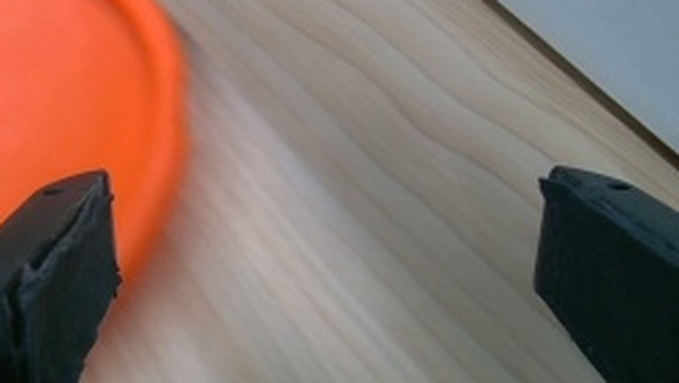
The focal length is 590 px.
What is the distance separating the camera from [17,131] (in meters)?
0.151

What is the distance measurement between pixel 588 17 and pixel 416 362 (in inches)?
3.60

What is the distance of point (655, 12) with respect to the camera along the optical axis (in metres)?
0.133

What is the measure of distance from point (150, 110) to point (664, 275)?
0.398ft

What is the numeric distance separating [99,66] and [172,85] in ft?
0.084

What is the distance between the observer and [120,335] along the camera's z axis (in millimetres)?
133

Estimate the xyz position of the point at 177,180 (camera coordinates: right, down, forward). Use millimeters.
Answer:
(-42, -3, 150)

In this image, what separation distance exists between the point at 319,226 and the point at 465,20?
7.8 cm

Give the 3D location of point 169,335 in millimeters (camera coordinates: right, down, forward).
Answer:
(-39, 33, 133)

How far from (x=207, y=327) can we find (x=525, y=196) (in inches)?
3.27

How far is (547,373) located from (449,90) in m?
0.074

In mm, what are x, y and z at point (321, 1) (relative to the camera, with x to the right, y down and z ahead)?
(-6, -58, 177)

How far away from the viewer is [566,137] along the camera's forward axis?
0.158 meters

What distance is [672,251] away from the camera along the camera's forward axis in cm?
7.5

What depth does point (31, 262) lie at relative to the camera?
0.066 meters

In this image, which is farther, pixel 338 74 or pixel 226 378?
pixel 338 74

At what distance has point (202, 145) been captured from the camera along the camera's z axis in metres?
0.155

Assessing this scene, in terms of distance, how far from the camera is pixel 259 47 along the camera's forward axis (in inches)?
6.65

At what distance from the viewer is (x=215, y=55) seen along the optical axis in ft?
0.549

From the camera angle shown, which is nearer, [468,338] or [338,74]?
[468,338]

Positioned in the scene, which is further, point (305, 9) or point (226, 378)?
point (305, 9)
